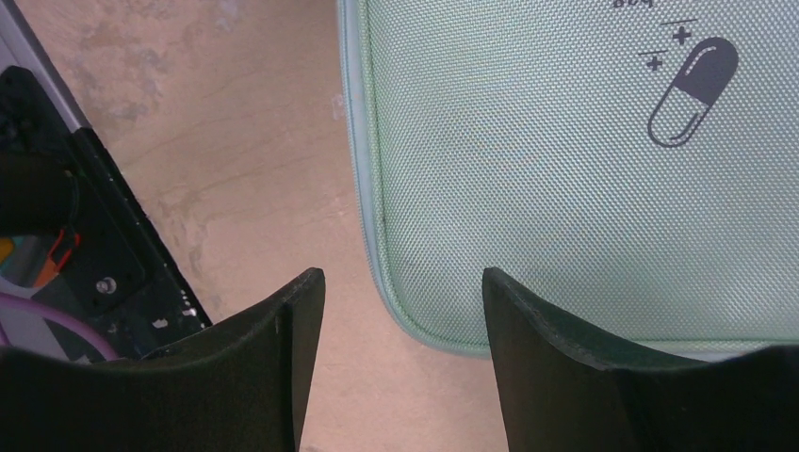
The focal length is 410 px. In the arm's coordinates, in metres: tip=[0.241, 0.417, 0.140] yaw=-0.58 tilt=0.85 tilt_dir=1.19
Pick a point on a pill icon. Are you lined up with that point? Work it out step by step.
Pill icon: at (700, 82)
Spot straight below the gripper: (416, 264)
Gap right in the image ≈ 0.104 m
Gap up in the image ≈ 0.068 m
Image right, in the arm's axes = (cos(yaw), sin(yaw)) = (cos(-0.58), sin(-0.58)) = (0.836, -0.548)
Image up, in the arm's axes = (-sin(yaw), cos(yaw)) = (0.548, 0.836)
Move = gap right × image right + gap up × image up = 0.104 × (0.836, -0.548) + 0.068 × (0.548, 0.836) = (0.124, 0.000) m
Target = tip + move = (0.241, 0.417) + (0.124, 0.000) = (0.365, 0.417) m
Length of the move = √(0.124² + 0.000²) = 0.124 m
Lined up (within 0.02 m)? 0.124 ≥ 0.02, so no
